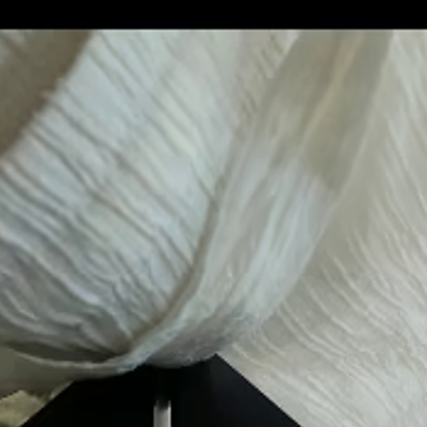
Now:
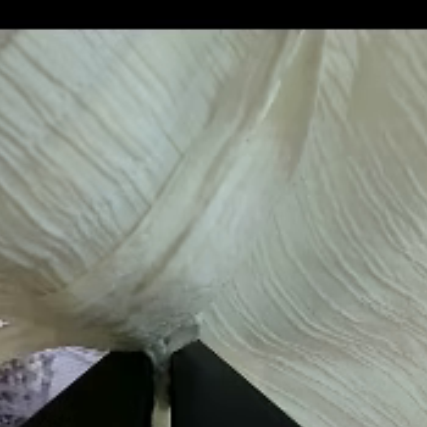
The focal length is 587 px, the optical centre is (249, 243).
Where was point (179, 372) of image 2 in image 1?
on the gripper
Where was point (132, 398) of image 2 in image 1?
on the gripper
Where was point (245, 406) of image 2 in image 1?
on the gripper
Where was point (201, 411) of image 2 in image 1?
on the gripper
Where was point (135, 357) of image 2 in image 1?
on the gripper
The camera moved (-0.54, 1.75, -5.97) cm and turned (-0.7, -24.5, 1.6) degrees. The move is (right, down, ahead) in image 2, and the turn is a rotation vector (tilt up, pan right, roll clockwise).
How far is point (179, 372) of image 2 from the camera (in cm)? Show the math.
Match in image 1: it moves with the camera, so can't triangulate
Estimated depth ≈ 12.8 cm
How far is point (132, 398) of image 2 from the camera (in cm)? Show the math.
Match in image 1: it moves with the camera, so can't triangulate
Estimated depth ≈ 11.8 cm
